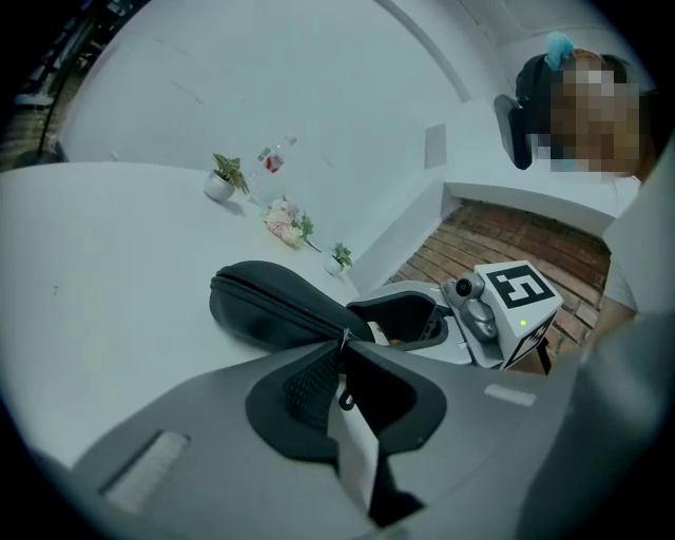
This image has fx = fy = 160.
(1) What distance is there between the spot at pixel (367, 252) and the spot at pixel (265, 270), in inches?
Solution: About 25.0in, straight-line.
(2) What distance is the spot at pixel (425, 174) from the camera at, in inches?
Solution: Its depth is about 27.7in.
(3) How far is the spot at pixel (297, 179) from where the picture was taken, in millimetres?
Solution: Close to 628mm.
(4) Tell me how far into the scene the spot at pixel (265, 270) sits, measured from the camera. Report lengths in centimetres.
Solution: 9.8cm or so.
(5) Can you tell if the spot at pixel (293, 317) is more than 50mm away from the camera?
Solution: Yes
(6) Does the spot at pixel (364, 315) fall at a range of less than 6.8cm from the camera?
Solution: No
